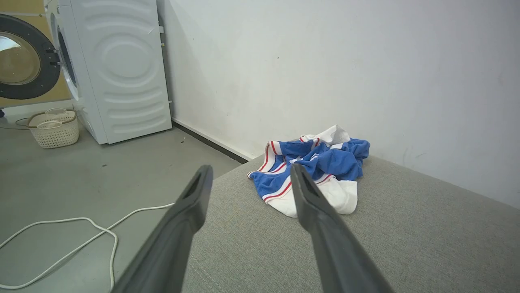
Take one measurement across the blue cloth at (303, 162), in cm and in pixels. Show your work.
Actual size: about 27.6 cm
Edges: (248, 175), (369, 148)
Apparent size = sqrt((369 - 248)^2 + (175 - 148)^2) = 124 px
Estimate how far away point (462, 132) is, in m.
0.500
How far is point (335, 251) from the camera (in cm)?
6.2
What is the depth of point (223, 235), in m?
0.303
